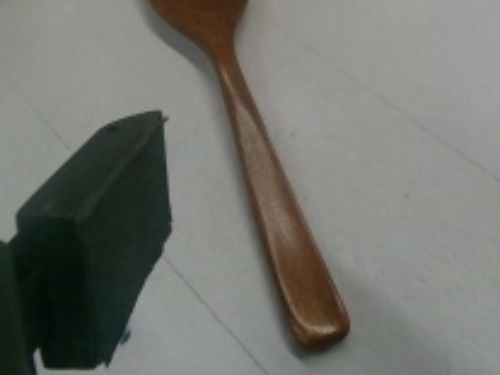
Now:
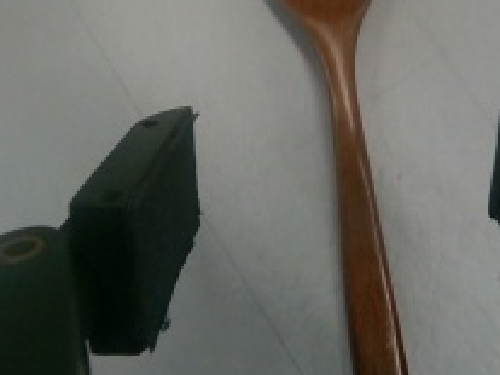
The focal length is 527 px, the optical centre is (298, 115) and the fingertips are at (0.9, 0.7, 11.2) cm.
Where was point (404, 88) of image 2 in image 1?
[284, 74]
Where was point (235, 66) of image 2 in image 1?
[138, 83]
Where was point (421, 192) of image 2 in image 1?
[316, 143]
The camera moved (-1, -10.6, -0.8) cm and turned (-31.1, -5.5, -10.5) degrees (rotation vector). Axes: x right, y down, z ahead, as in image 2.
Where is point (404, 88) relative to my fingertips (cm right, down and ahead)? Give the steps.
In image 1: (284, 74)
Lens distortion: small
Without the rotation = (284, 74) rotated by (31.1, 5.5, 10.5) degrees = (379, -258)
Parallax in y = -258 - 88 = -346 px
Pixels from centre = -258 - 115 = -373 px
Depth = (focal length * move down - pixels from centre * move ahead) / parallax = (527 * (-10.6) - (-373) * (-0.8)) / (-346) = (-5586.2 - 298.4) / (-346) = -5884.6 / (-346) = 17.0 cm
Right of the camera = (x - centre x) * depth / focal length = (404 - 298) * 17.0 / 527 = 3.4 cm
Down from the camera = (y - centre y) * depth / focal length = (88 - 115) * 17.0 / 527 = -0.9 cm
Offset = (right, down, depth) - fingertips = (3.4, -0.9, 17.0) - (0.9, 0.7, 11.2) = (2.5, -1.6, 5.8) cm
Between the fingers? no
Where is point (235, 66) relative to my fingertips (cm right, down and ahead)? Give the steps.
In image 1: (138, 83)
Lens distortion: small
Without the rotation = (138, 83) rotated by (31.1, 5.5, 10.5) degrees = (204, -274)
Parallax in y = -274 - 66 = -340 px
Pixels from centre = -274 - 115 = -389 px
Depth = (focal length * move down - pixels from centre * move ahead) / parallax = (527 * (-10.6) - (-389) * (-0.8)) / (-340) = (-5586.2 - 311.2) / (-340) = -5897.4 / (-340) = 17.3 cm
Right of the camera = (x - centre x) * depth / focal length = (235 - 298) * 17.3 / 527 = -2.1 cm
Down from the camera = (y - centre y) * depth / focal length = (66 - 115) * 17.3 / 527 = -1.6 cm
Offset = (right, down, depth) - fingertips = (-2.1, -1.6, 17.3) - (0.9, 0.7, 11.2) = (-3.0, -2.3, 6.1) cm
Between the fingers? no
